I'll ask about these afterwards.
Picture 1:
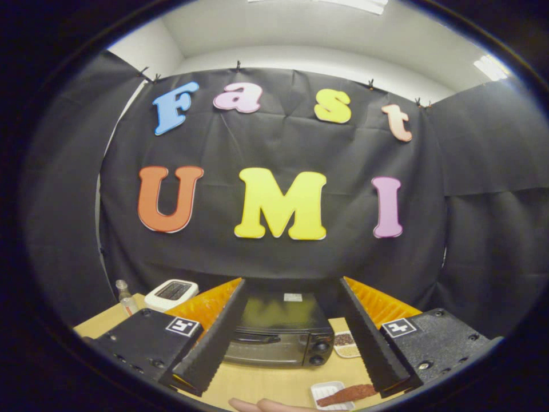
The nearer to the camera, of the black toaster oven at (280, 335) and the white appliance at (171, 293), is the black toaster oven.
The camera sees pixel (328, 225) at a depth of 68.2 cm.
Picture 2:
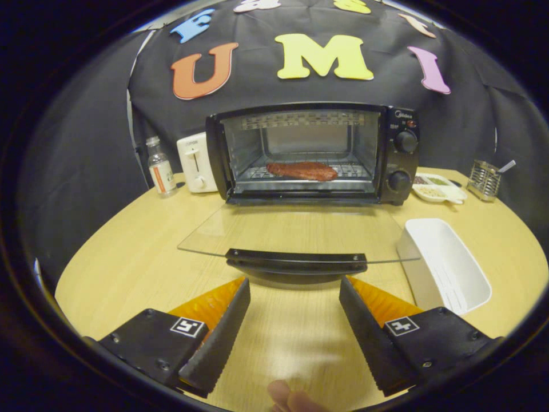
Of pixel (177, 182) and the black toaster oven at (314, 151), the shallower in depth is the black toaster oven at (314, 151).
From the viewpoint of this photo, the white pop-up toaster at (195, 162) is 39.2 cm away.
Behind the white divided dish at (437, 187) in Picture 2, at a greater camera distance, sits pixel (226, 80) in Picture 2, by 21.6 cm.
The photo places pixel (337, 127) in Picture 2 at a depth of 40.5 cm.
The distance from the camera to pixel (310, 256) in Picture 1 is 66.0 cm.
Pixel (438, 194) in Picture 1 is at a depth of 67.4 cm.
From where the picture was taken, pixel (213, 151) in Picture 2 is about 29.3 cm away.
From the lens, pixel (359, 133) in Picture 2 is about 34.7 cm away.
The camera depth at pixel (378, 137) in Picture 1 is 72.3 cm.
